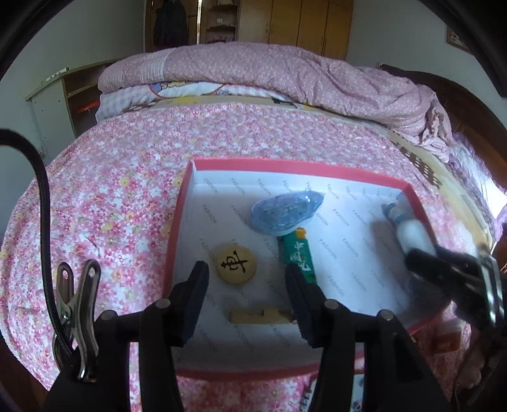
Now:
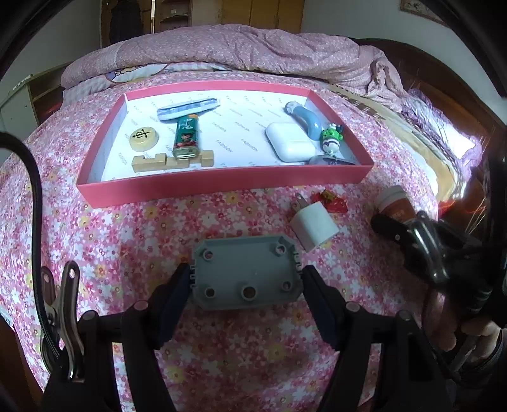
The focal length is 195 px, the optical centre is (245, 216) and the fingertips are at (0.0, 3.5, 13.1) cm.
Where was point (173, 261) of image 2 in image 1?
out of view
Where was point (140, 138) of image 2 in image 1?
[235, 273]
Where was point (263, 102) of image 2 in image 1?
[363, 195]
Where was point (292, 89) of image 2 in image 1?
[390, 181]
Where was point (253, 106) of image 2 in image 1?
[355, 204]
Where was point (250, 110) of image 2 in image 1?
[354, 212]
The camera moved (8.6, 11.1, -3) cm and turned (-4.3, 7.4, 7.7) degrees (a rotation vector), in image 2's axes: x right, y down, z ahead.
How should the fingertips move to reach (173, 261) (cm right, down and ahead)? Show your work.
Match in image 1: out of view, so can't triangulate
Depth ~ 12.6 cm
Right of the camera ~ -4.9 cm
Down from the camera ~ 3.1 cm
Offset = (right, down, depth) - fingertips = (-4.9, 3.1, 12.6) - (0.0, 3.5, 13.1) = (-4.9, -0.4, -0.5) cm
Between the fingers? maybe
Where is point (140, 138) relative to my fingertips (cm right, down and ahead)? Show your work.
Match in image 1: (235, 273)
Lens distortion: too large to triangulate
Depth ~ 16.4 cm
Right of the camera ~ -10.5 cm
Down from the camera ~ -7.8 cm
Offset = (right, down, depth) - fingertips = (-10.5, -7.8, 16.4) - (0.0, 3.5, 13.1) = (-10.5, -11.3, 3.3) cm
Between the fingers? no
